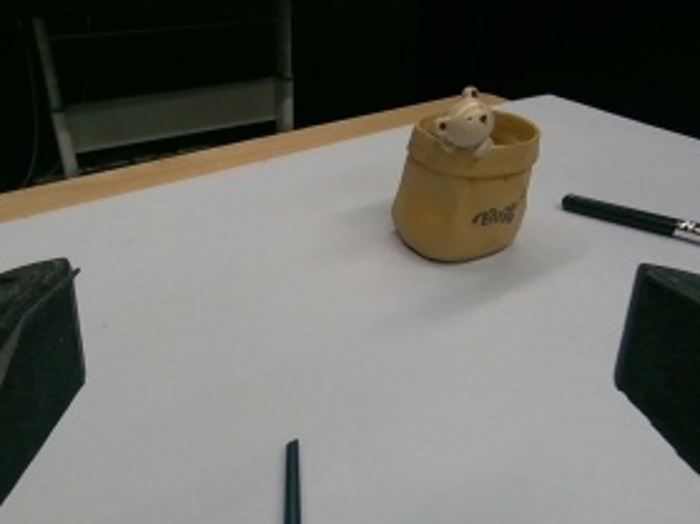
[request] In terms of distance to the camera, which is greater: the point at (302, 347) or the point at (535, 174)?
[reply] the point at (535, 174)
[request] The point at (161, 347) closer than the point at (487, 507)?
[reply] no
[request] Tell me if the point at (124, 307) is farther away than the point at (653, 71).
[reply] no
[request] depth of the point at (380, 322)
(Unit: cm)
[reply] ~30.4 centimetres
